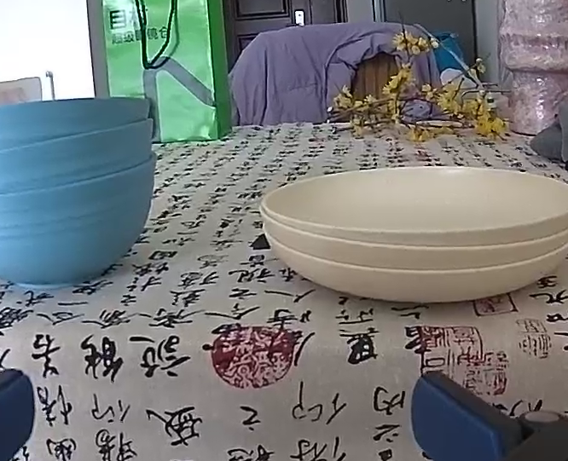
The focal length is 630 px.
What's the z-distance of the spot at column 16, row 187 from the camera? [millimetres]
319 millimetres
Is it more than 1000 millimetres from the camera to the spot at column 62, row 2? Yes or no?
yes
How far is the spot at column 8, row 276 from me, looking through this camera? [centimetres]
36.0 centimetres
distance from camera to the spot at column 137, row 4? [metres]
0.887 metres
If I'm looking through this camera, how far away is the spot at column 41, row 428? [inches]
12.5 inches
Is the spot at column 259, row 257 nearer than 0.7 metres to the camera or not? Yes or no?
yes
